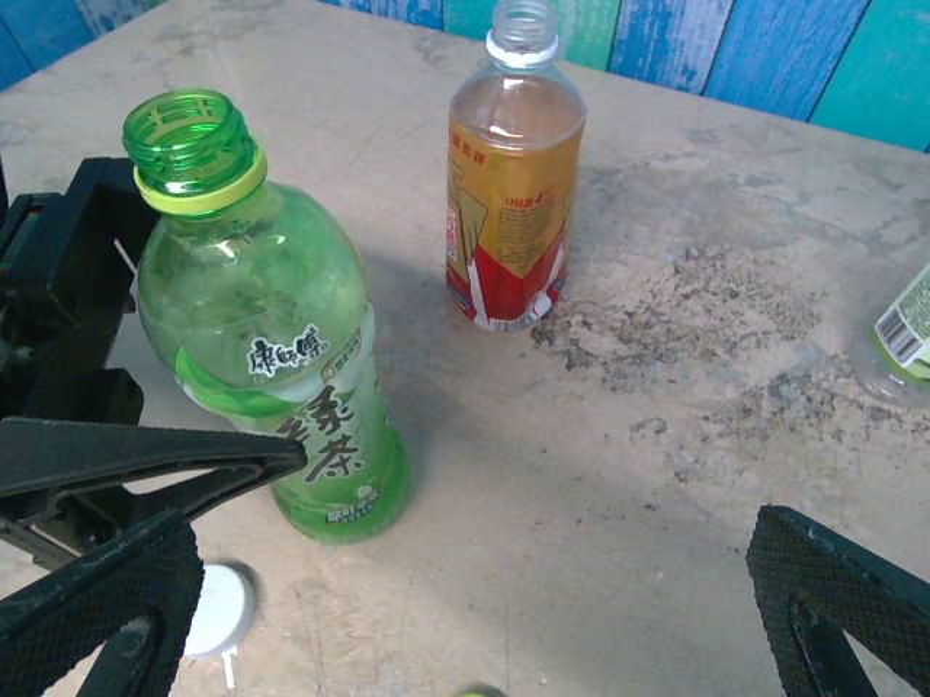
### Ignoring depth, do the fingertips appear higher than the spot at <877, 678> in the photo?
Yes.

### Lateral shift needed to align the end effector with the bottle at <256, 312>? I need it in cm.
Left 5.9 cm.

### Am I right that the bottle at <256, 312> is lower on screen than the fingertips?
No.

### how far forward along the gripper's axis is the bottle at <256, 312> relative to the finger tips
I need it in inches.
Roughly 2.8 in.

